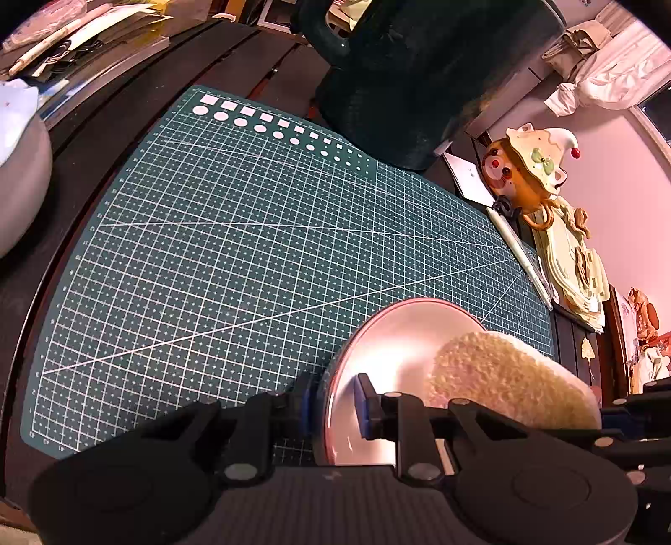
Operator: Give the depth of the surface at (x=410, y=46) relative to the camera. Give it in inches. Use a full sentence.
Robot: From where the picture was taken, the surface at (x=410, y=46) is about 6.8 in away.
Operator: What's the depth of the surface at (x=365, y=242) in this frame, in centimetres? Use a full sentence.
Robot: Seen from the camera, the surface at (x=365, y=242) lies at a depth of 22.7 cm.
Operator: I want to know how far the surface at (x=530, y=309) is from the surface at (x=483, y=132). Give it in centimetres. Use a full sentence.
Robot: The actual distance between the surface at (x=530, y=309) and the surface at (x=483, y=132) is close to 170.7 cm.
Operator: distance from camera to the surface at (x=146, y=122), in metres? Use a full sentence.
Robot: The camera is separated from the surface at (x=146, y=122) by 0.181 m.
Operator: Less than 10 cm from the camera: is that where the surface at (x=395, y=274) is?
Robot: Nope.
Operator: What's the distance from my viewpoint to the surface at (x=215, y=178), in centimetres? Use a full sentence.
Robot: From where the picture was taken, the surface at (x=215, y=178) is about 19.0 cm away.
